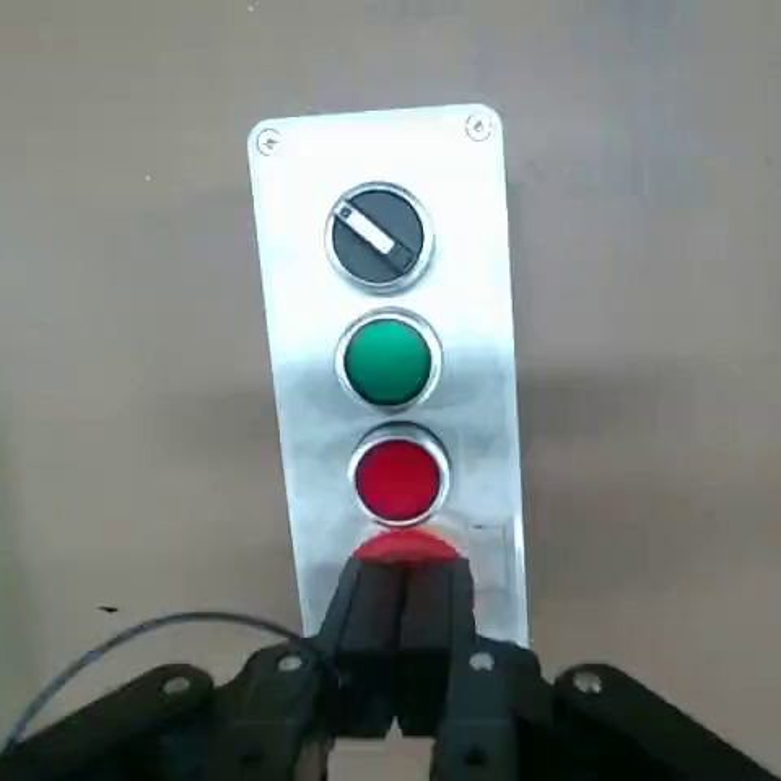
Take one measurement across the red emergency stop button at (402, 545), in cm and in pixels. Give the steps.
Actual size: about 2.3 cm
Edges: (363, 545), (449, 545)
Apparent size = 449 - 363 = 86 px
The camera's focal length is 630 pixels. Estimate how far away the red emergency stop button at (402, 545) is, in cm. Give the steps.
Distance from the camera = focal length * actual size / apparent size = 630 * 2.3 / 86 = 16.8 cm
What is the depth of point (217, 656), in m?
0.27
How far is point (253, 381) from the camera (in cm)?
25.1
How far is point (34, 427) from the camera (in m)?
0.26
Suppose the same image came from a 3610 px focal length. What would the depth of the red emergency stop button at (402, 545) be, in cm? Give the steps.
Distance from the camera = focal length * actual size / apparent size = 3610 * 2.3 / 86 = 96.5 cm
